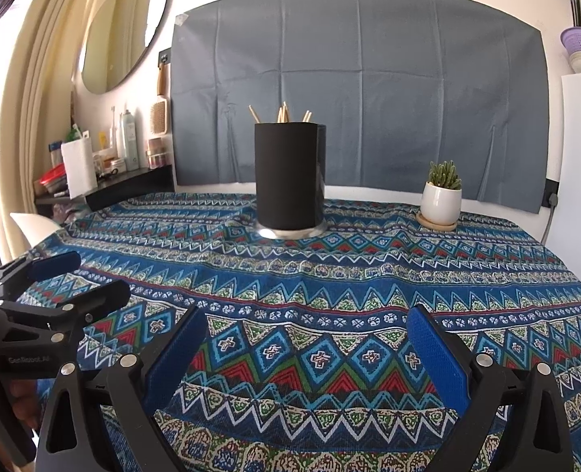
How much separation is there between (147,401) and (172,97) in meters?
0.84

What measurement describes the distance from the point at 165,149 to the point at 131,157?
0.516 feet

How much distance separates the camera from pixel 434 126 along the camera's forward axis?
498mm

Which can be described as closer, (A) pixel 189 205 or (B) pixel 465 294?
(B) pixel 465 294

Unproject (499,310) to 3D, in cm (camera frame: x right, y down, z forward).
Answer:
(21.8, 7.9, 18.3)

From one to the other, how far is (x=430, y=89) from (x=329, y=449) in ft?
2.25

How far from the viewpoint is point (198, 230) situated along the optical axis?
395mm

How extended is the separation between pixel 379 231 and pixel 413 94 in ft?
1.28

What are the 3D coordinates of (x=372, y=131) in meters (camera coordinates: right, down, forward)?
(0.199, -0.258, 0.551)

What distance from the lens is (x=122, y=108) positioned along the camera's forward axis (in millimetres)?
697

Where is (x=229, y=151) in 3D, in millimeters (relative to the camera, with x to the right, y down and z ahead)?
(-177, -243, 671)

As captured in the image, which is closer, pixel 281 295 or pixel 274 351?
pixel 274 351

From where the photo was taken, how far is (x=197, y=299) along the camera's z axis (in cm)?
23.1

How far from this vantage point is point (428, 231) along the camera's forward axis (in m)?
0.38

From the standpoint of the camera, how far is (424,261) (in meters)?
0.29

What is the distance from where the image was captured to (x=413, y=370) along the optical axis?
14.5 centimetres

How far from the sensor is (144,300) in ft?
0.73

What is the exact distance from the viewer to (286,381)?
147 mm

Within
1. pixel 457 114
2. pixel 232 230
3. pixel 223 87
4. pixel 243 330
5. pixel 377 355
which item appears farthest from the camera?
pixel 223 87

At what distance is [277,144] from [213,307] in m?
0.22

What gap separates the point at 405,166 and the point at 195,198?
52.8cm

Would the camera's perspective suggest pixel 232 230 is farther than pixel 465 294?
Yes

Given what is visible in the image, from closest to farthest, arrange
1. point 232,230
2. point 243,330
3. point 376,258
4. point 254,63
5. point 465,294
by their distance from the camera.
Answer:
point 243,330, point 465,294, point 376,258, point 232,230, point 254,63
